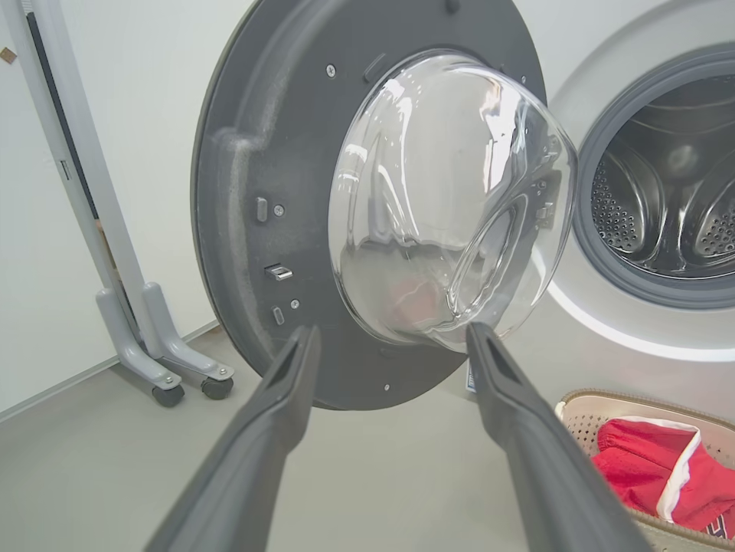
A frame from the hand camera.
Tell me the distance from the camera to point (399, 422).
=> The depth is 59.6 centimetres.
Tell me the distance from the camera to point (317, 449).
=> The depth is 55.4 centimetres.
Tell me the distance from the camera to point (29, 428).
=> The depth is 55.2 centimetres.
